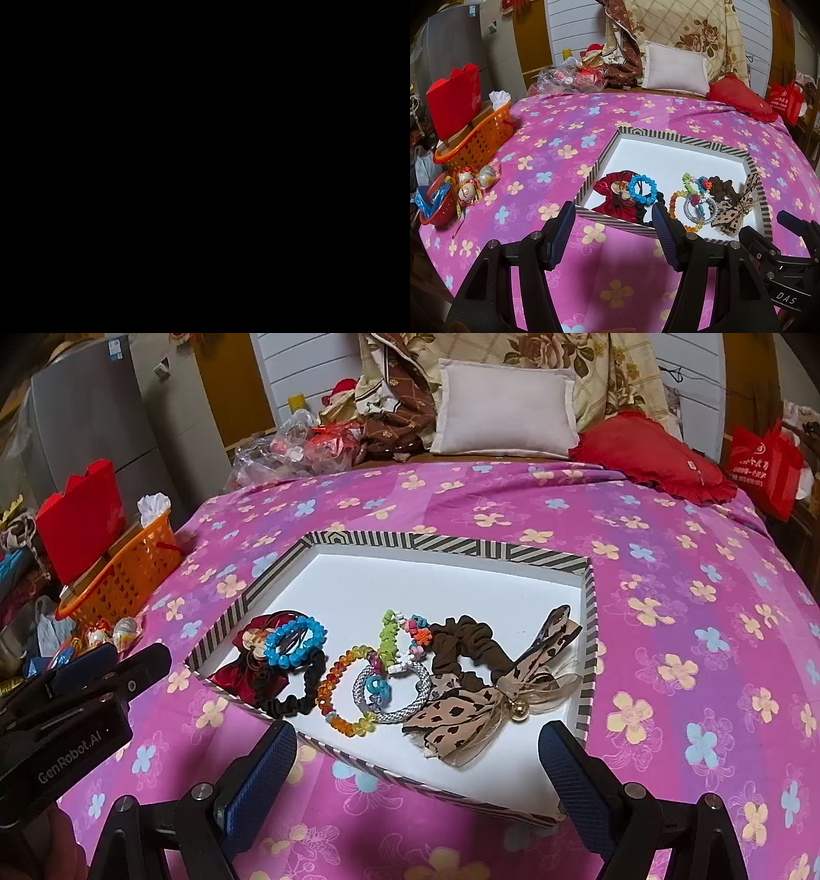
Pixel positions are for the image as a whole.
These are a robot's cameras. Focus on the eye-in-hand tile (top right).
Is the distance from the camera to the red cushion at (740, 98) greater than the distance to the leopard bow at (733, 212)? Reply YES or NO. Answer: YES
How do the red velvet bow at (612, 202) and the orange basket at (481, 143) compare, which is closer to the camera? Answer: red velvet bow
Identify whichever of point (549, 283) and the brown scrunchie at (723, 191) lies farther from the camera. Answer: brown scrunchie at (723, 191)
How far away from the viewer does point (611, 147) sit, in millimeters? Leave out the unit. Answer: 335
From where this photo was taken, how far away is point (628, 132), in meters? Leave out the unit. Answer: 0.370
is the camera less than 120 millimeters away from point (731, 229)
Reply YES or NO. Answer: NO
